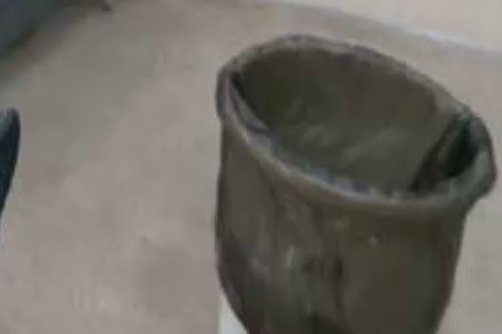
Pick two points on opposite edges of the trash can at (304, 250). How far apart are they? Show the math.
True span ≈ 20.9 cm
Edge pixels: (217, 249), (458, 252)
Span in the image = sqrt((458 - 217)^2 + (252 - 249)^2) = 241 px
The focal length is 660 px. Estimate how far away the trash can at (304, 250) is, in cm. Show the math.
Distance = focal length * true span / span in the image = 660 * 20.9 / 241 = 57.2 cm
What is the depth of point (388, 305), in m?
0.544
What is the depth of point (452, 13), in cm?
151.8
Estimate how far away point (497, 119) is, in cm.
126.7
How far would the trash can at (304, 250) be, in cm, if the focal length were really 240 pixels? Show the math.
Distance = focal length * true span / span in the image = 240 * 20.9 / 241 = 20.8 cm
